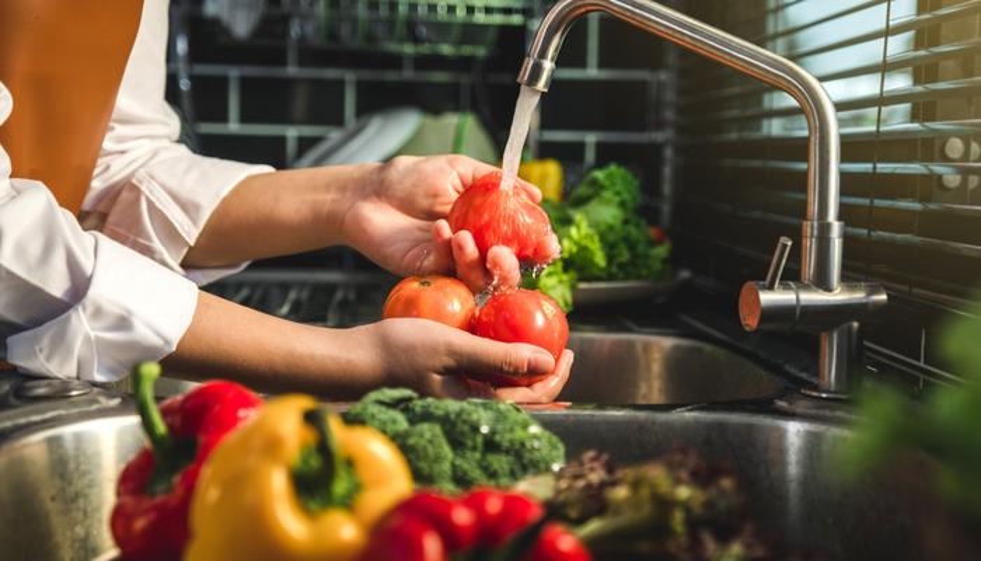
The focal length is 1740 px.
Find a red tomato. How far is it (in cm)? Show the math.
Location: (505, 220)
Opposite edges: (460, 195), (558, 251)
Apparent size = √((558 - 460)² + (251 - 195)²) = 113 px
Actual size ≈ 7.5 cm
Distance from the camera = focal length · actual size / apparent size = 1740 · 7.5 / 113 = 115.5 cm
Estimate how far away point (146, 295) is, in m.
1.01
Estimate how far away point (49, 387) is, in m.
0.99
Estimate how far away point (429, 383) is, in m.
1.02
